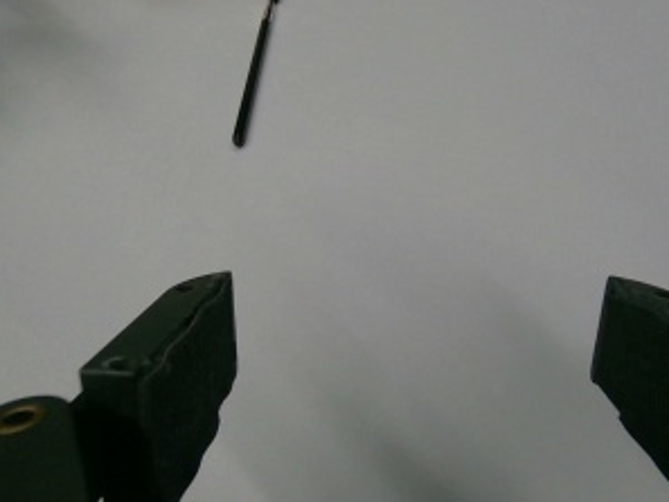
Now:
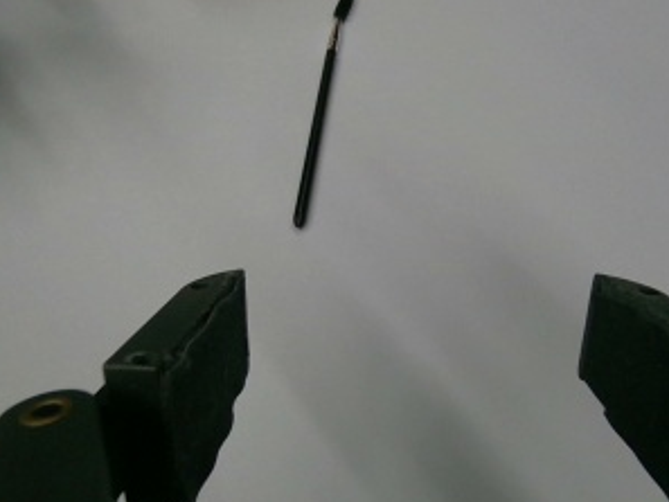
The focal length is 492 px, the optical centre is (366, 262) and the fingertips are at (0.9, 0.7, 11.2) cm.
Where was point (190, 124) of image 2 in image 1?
[139, 85]
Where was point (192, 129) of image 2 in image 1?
[142, 88]
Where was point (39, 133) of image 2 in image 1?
[3, 103]
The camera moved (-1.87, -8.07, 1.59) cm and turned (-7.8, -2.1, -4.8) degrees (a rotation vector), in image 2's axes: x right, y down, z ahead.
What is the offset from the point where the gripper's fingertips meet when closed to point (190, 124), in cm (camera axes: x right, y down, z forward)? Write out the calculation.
In image 1: (139, 85)
Lens distortion: small
With the camera's turn undone = (139, 85) rotated by (7.8, 2.1, 4.8) degrees = (166, -10)
Parallax in y = -10 - 124 = -134 px
Pixels from centre = -10 - 262 = -272 px
Depth = (focal length · move down - pixels from centre · move ahead) / parallax = (492 · (-8.07) - (-272) · 1.59) / (-134) = (-3970.44 - (-432.48)) / (-134) = -3537.96 / (-134) = 26.4 cm
Right of the camera = (x - centre x) · depth / focal length = (190 - 366) · 26.4 / 492 = -9.4 cm
Down from the camera = (y - centre y) · depth / focal length = (124 - 262) · 26.4 / 492 = -7.4 cm
From the fingertips = (right, down, depth) - fingertips = (-9.4, -7.4, 26.4) - (0.9, 0.7, 11.2) = (-10.3, -8.1, 15.2) cm
Between the fingers? no
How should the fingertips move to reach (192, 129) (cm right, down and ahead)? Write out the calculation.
In image 1: (142, 88)
Lens distortion: small
With the camera's turn undone = (142, 88) rotated by (7.8, 2.1, 4.8) degrees = (169, -7)
Parallax in y = -7 - 129 = -136 px
Pixels from centre = -7 - 262 = -269 px
Depth = (focal length · move down - pixels from centre · move ahead) / parallax = (492 · (-8.07) - (-269) · 1.59) / (-136) = (-3970.44 - (-427.71)) / (-136) = -3542.73 / (-136) = 26.0 cm
Right of the camera = (x - centre x) · depth / focal length = (192 - 366) · 26.0 / 492 = -9.2 cm
Down from the camera = (y - centre y) · depth / focal length = (129 - 262) · 26.0 / 492 = -7.0 cm
From the fingertips = (right, down, depth) - fingertips = (-9.2, -7.0, 26.0) - (0.9, 0.7, 11.2) = (-10.1, -7.7, 14.8) cm
Between the fingers? no
